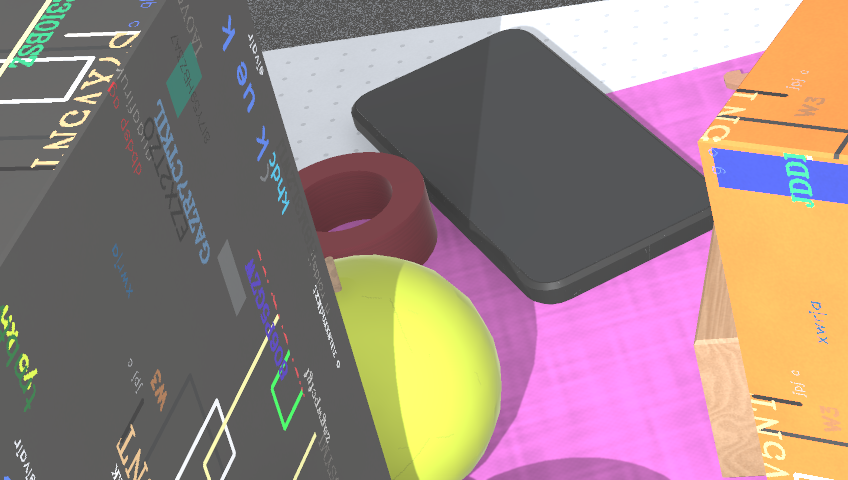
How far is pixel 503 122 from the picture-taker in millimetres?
955

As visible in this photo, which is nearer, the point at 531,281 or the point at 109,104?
the point at 109,104

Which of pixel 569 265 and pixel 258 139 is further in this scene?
pixel 569 265

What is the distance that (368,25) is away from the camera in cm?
241.0

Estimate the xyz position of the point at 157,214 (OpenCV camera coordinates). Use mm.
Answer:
(-57, -5, 629)

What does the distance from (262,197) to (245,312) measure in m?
0.028

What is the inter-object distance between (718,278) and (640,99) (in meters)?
0.177

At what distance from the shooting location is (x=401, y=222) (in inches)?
35.51

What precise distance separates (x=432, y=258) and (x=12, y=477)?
1.183 feet

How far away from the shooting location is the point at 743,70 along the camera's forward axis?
96.3 centimetres

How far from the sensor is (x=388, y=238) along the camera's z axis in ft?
2.955

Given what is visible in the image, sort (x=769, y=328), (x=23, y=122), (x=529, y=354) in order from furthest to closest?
(x=529, y=354) → (x=769, y=328) → (x=23, y=122)

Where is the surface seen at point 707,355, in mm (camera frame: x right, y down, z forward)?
(74, 30, 777)

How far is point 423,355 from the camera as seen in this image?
0.782 metres

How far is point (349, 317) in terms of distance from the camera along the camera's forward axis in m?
0.786

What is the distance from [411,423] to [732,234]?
0.163 m

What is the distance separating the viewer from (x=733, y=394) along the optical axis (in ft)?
2.569
